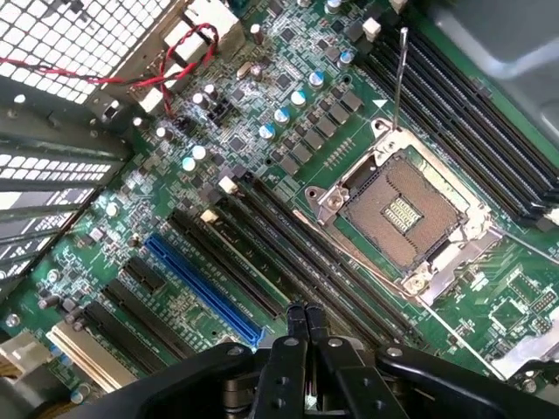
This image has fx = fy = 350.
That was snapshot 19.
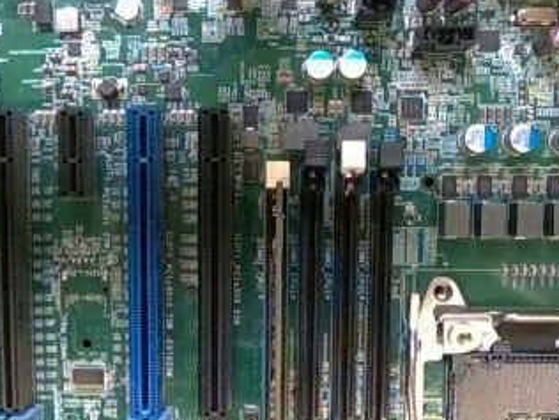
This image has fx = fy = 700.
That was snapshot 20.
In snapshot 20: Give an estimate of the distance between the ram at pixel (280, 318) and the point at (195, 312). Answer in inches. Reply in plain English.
The point at (195, 312) lies at a distance from the ram at pixel (280, 318) of about 1.0 inches.
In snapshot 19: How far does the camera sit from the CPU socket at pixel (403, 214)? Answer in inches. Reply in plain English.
The CPU socket at pixel (403, 214) appears at a camera distance of 8.1 inches.
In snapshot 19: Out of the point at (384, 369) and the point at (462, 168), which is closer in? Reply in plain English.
Weighing the point at (384, 369) against the point at (462, 168) for camera distance, the nearer is the point at (384, 369).
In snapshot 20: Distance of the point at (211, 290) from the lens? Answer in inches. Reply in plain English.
The distance between the lens and the point at (211, 290) is 8.0 inches.
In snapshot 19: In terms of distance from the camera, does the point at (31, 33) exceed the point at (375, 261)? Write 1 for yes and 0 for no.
0
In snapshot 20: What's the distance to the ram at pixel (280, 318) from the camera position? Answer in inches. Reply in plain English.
The ram at pixel (280, 318) appears at a camera distance of 8.1 inches.
